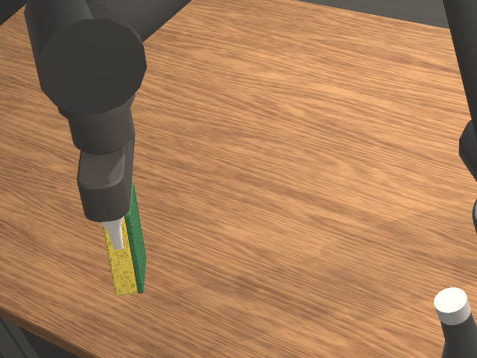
Question: Work out how far point column 177, row 235 is from point column 469, row 92. Report lengths in metres.
Answer: Approximately 0.51 metres.

Question: how far away is point column 23, row 283 from the camera in this shot
Report lengths in metres.
Answer: Roughly 1.68 metres.

Question: Report the depth value at point column 466, row 59. Report lengths in metres.
Answer: Its depth is about 1.27 metres.

Question: Say the depth of point column 469, row 92. Report lengths in metres.
Answer: The camera is 1.30 metres from point column 469, row 92.

Question: Point column 115, row 111 closer than 0.7 metres to the lens? Yes or no?
Answer: no

